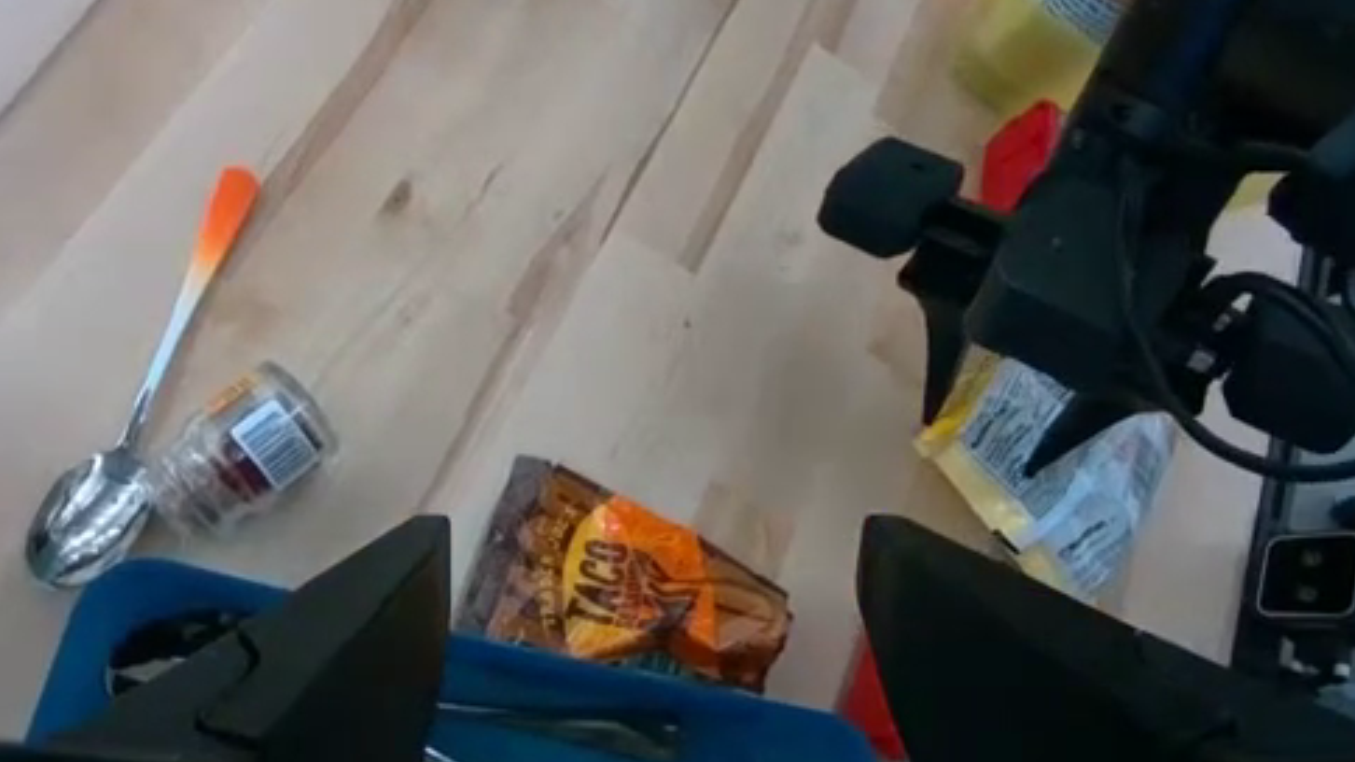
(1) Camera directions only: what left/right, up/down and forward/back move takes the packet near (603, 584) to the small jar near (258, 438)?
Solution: left 11cm; up 6cm; back 5cm
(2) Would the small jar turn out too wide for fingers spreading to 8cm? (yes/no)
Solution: no
